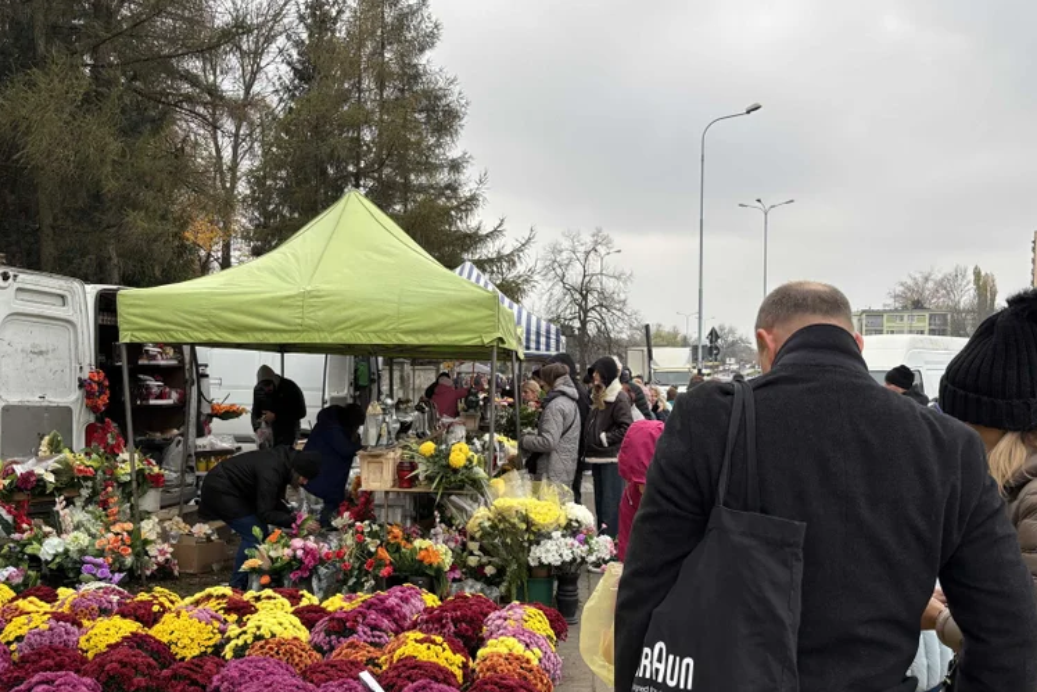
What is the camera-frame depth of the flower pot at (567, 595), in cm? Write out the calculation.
Opposite edges: (568, 573), (568, 625)
Real size across the view ≈ 36.8 cm
Size in pixels = 625 - 573 = 52 px
Focal length ≈ 920 px
Distance = focal length * real size / size in pixels = 920 * 36.8 / 52 = 651.1 cm
